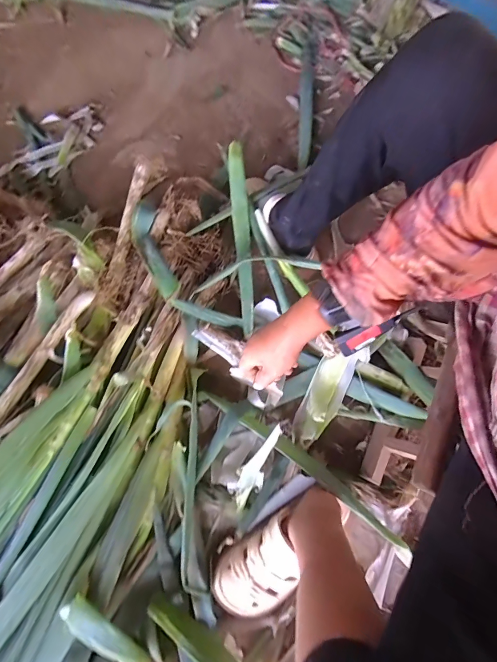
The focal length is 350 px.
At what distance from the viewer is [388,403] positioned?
2.030ft

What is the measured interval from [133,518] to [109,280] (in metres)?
0.398

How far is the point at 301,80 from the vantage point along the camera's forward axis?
3.239 ft

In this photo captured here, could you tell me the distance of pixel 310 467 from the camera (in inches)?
22.78

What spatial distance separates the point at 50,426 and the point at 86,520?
0.489ft

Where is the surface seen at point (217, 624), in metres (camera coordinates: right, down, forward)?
(-0.048, 0.455, 0.540)

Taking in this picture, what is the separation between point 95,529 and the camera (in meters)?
0.532

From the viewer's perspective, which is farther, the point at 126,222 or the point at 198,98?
the point at 198,98

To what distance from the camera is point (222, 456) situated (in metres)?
0.628

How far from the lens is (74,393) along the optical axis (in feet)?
1.798

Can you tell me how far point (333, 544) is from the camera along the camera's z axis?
438mm

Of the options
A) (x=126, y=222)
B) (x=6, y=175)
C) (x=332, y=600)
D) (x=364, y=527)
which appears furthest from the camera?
(x=6, y=175)

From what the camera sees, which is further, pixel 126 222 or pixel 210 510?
pixel 126 222

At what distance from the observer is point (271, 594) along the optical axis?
1.695 feet

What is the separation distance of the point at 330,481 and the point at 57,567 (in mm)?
420

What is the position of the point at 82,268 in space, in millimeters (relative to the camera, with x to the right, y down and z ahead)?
(-298, -112, 626)

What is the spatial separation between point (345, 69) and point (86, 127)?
0.748m

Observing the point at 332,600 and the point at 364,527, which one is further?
the point at 364,527

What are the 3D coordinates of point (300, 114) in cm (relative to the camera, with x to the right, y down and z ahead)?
(14.2, -59.0, 95.1)

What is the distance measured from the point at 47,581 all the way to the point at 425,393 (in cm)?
65.1

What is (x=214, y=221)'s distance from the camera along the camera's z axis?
28.63 inches

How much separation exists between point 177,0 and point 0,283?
1.108 meters

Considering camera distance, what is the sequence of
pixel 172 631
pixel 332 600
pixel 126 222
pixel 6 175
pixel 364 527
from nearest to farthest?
pixel 332 600
pixel 172 631
pixel 364 527
pixel 126 222
pixel 6 175
